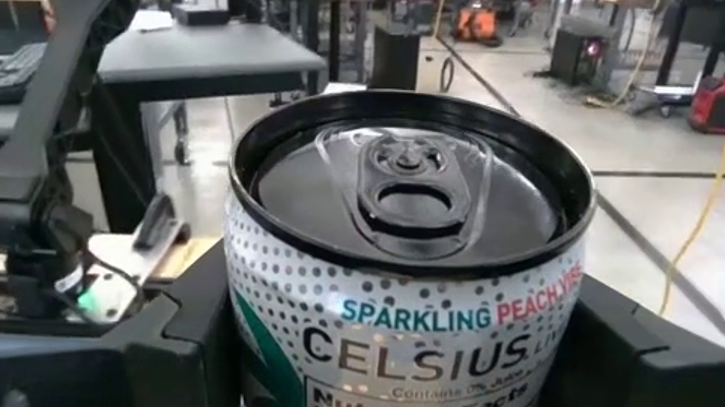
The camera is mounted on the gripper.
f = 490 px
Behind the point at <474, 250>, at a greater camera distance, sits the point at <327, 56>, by 11.3 feet.
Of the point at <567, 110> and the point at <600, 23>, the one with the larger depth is the point at <600, 23>.
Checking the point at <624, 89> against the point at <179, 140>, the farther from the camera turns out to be the point at <624, 89>.
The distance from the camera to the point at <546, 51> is 17.3 feet.
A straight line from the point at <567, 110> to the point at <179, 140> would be 9.5 feet long.
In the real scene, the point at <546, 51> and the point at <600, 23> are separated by 2.9 feet, point to point.
